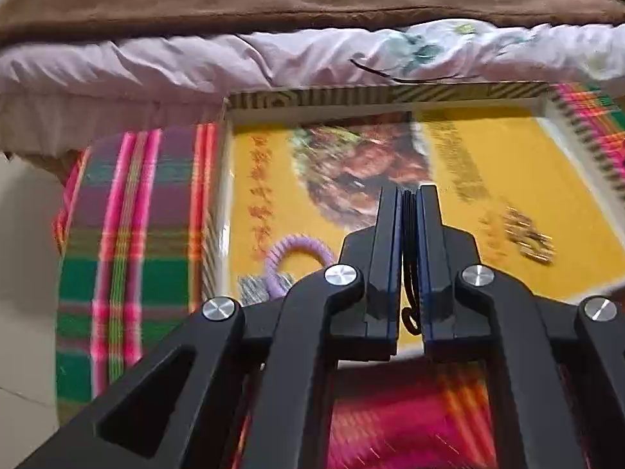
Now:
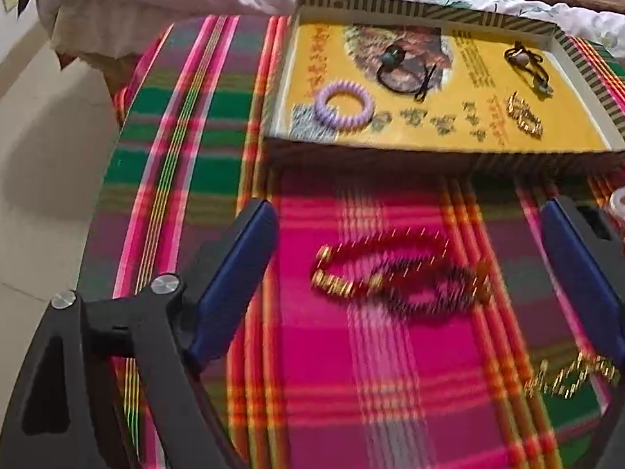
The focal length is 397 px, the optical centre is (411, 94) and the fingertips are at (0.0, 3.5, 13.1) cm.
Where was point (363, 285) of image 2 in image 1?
out of view
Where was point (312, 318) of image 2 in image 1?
out of view
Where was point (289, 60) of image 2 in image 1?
[225, 199]
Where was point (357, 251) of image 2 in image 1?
out of view
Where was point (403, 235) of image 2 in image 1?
[401, 442]
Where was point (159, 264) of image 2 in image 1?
out of view
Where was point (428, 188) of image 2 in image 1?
[423, 374]
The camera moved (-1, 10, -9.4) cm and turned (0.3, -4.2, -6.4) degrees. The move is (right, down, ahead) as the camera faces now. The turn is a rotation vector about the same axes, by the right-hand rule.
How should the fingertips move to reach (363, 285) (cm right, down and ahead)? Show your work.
In image 1: out of view, so can't triangulate
Depth ≈ 21.0 cm
Right of the camera ≈ -2.8 cm
Down from the camera ≈ 11.1 cm
From the fingertips = (right, down, depth) − fingertips = (-2.8, 11.1, 21.0) − (0.0, 3.5, 13.1) = (-2.8, 7.6, 7.9) cm
Between the fingers? no
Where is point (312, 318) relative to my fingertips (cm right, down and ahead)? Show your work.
In image 1: out of view, so can't triangulate
Depth ≈ 19.3 cm
Right of the camera ≈ -5.6 cm
Down from the camera ≈ 12.7 cm
From the fingertips = (right, down, depth) − fingertips = (-5.6, 12.7, 19.3) − (0.0, 3.5, 13.1) = (-5.6, 9.2, 6.2) cm
Between the fingers? no
